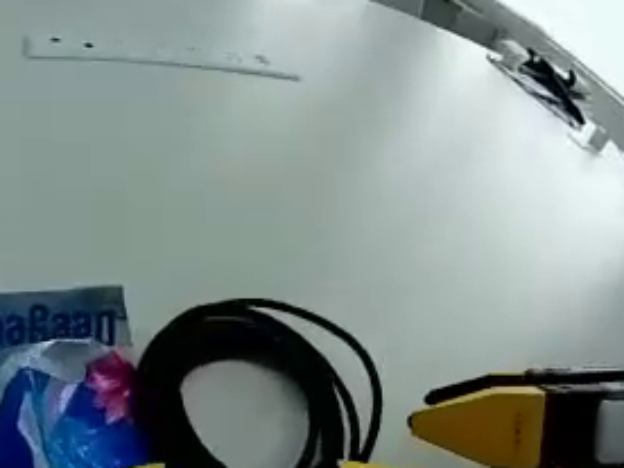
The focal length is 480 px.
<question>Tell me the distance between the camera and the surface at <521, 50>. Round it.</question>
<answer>149 cm</answer>
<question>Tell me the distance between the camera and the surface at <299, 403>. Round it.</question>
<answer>21 cm</answer>
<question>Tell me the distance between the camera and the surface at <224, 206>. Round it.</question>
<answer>30 cm</answer>
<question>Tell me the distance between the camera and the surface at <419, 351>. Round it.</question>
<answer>28 cm</answer>
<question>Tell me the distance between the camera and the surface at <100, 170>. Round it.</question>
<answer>27 cm</answer>
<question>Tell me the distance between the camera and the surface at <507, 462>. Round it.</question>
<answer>14 cm</answer>
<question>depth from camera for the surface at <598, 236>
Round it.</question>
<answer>60 cm</answer>
